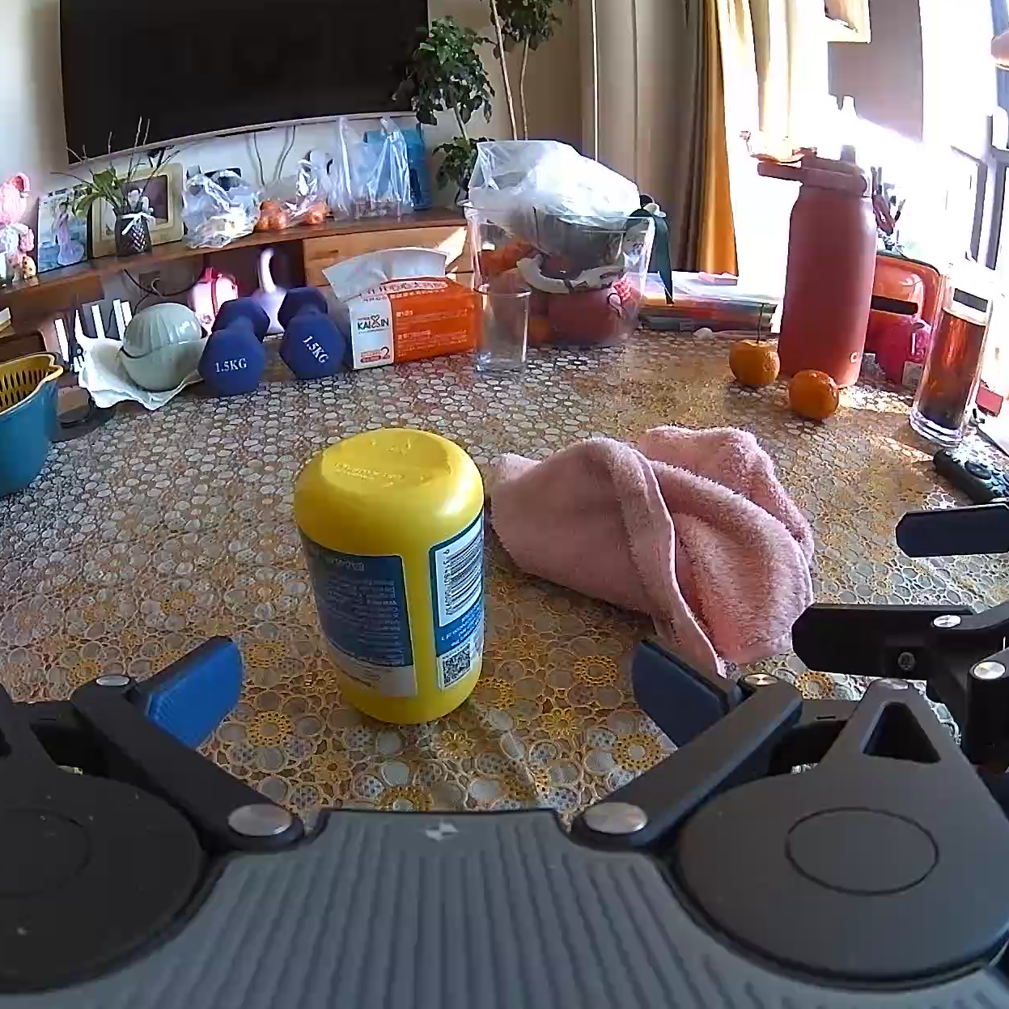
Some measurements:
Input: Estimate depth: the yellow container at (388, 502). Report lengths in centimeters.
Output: roughly 17.9 cm
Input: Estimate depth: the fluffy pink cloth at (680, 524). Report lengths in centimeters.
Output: roughly 26.2 cm
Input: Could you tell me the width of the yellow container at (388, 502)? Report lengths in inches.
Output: roughly 2.3 in
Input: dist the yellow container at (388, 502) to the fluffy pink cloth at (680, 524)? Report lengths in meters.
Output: roughly 0.151 m
